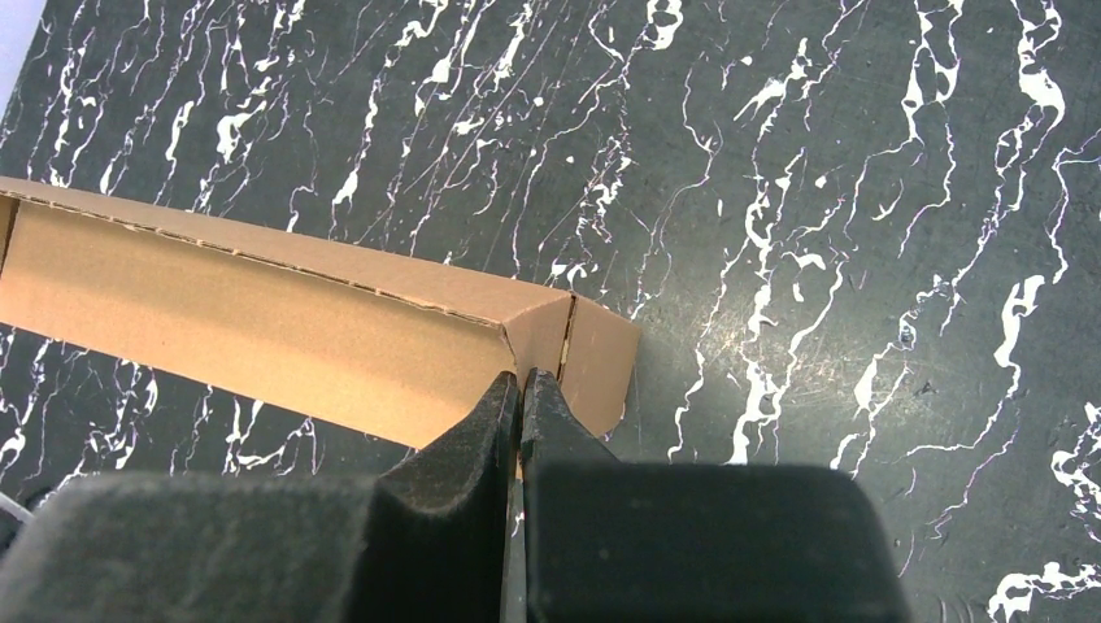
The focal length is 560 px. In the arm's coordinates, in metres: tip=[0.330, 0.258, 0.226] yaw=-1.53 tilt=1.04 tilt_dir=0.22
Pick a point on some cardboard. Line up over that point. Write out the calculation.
Cardboard: pixel (361, 336)
Where the gripper would land: (600, 387)
Error right in the picture: about -0.067 m
Error up in the picture: about 0.017 m
Picture right, in the arm's axes = (cos(yaw), sin(yaw)) = (cos(-1.53), sin(-1.53)) = (0.041, -0.999)
Picture up, in the arm's axes = (-sin(yaw), cos(yaw)) = (0.999, 0.041)
Move = error right * picture right + error up * picture up = -0.067 * (0.041, -0.999) + 0.017 * (0.999, 0.041) = (0.014, 0.068) m
Target = tip + move = (0.330, 0.258) + (0.014, 0.068) = (0.344, 0.326) m
Distance to move = sqrt(0.014^2 + 0.068^2) = 0.069 m
Lined up already (within 0.02 m)? 0.069 >= 0.02, so no
